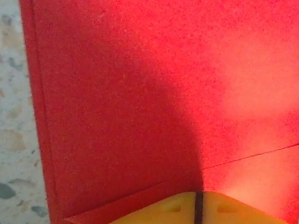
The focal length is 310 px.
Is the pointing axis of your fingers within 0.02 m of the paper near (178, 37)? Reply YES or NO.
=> NO
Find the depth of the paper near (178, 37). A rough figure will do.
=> 0.07 m
